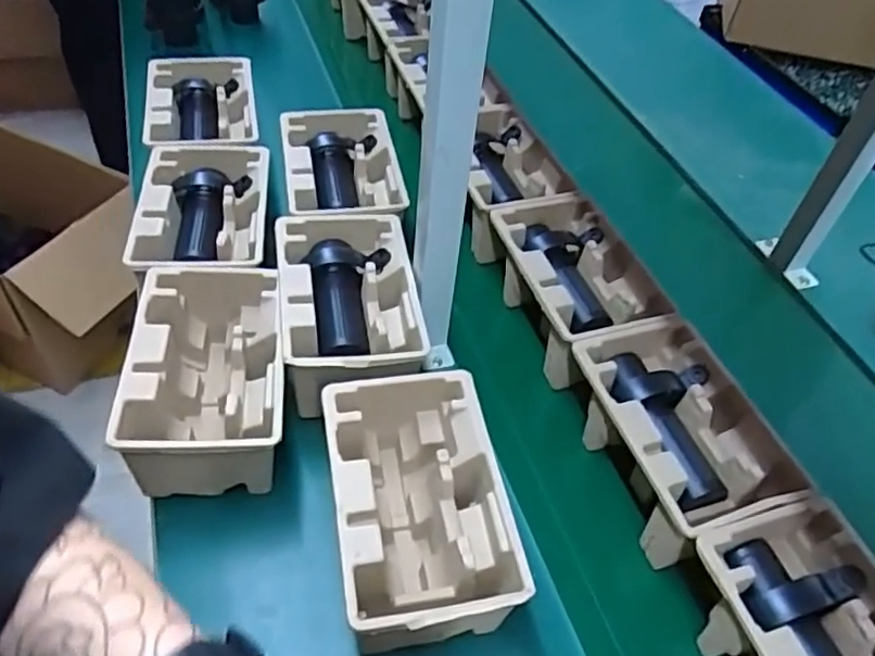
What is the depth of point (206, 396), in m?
0.616
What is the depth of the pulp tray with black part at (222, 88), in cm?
93.8
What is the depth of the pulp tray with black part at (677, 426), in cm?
67.9
